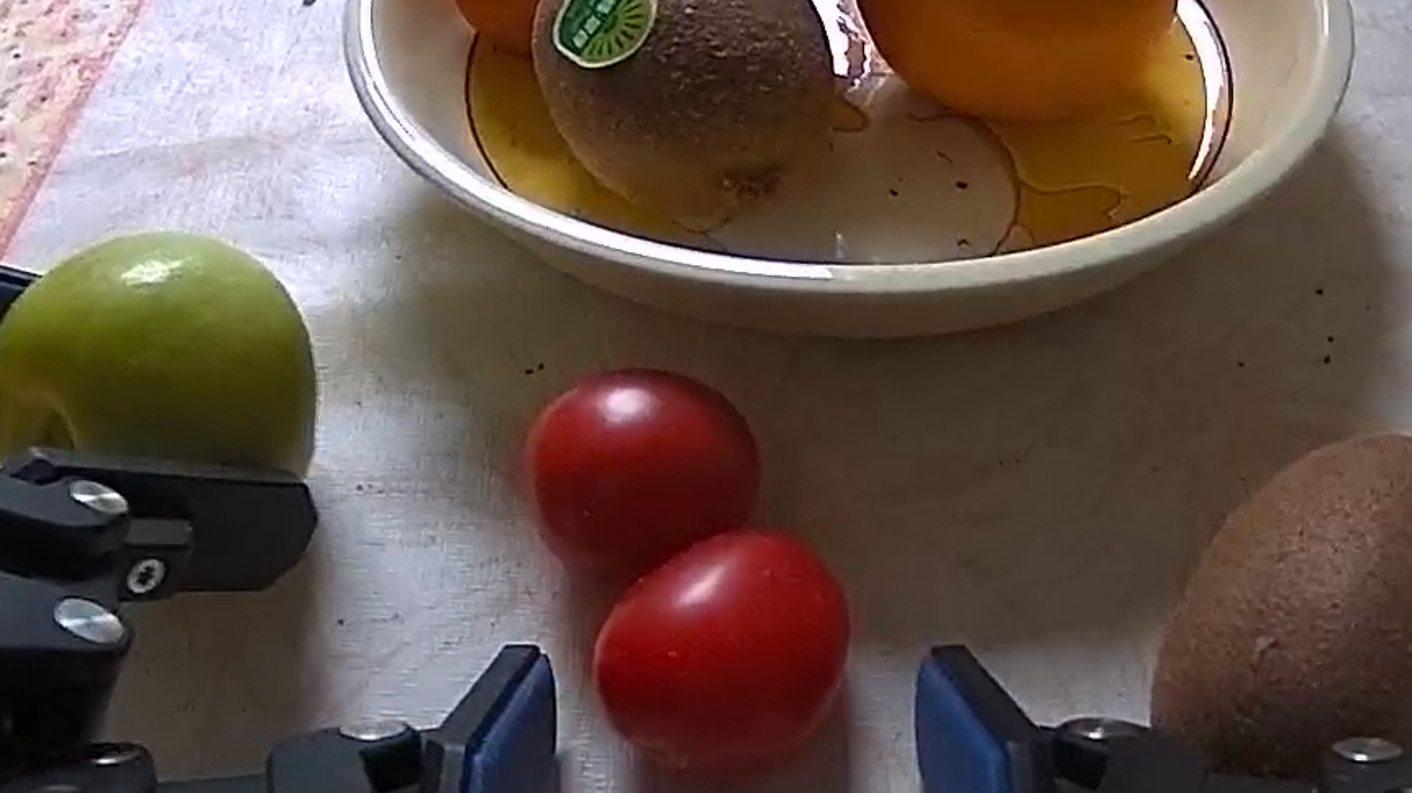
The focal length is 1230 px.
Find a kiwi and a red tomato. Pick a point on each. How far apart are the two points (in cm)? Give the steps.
Kiwi: pixel (694, 84), depth ≈ 19.5 cm
Red tomato: pixel (722, 661), depth ≈ 13.1 cm
Offset across the image ≈ 7.9 cm
Depth offset = 19.5 - 13.1 = 6.4 cm
Distance = √(offset across the image² + depth offset²) = √(7.9² + 6.4²) = 10.2 cm
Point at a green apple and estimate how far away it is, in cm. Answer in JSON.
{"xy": [148, 343], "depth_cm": 16.1}
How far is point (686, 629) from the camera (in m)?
0.13
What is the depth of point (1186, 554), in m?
0.18
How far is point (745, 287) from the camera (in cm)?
17.2
